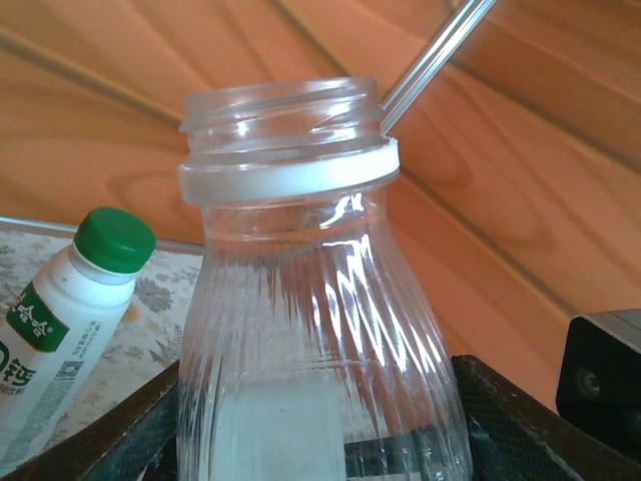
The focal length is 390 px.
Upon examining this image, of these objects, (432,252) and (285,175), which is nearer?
(285,175)

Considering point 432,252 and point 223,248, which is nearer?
point 223,248

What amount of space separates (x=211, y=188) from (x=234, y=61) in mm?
501

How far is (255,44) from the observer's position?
0.516 metres

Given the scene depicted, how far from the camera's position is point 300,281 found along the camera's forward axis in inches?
3.06

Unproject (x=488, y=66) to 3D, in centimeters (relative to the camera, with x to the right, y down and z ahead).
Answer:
(28.8, -29.8, 66.8)

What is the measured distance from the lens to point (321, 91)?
0.076 m

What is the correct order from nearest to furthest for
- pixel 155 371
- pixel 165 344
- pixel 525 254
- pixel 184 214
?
1. pixel 155 371
2. pixel 165 344
3. pixel 525 254
4. pixel 184 214

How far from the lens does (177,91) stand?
0.499 meters

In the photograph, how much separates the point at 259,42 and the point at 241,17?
4.3 centimetres

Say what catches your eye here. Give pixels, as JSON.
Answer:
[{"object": "short clear ribbed plastic bottle", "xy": [321, 331]}]

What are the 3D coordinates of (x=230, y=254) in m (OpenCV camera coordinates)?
(-0.019, 0.003, 0.083)

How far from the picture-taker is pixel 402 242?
710mm

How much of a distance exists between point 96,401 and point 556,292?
0.597m

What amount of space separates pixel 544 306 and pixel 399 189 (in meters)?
0.307

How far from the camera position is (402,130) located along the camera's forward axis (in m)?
0.743

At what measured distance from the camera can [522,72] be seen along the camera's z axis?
636mm

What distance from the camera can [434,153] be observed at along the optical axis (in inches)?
27.64
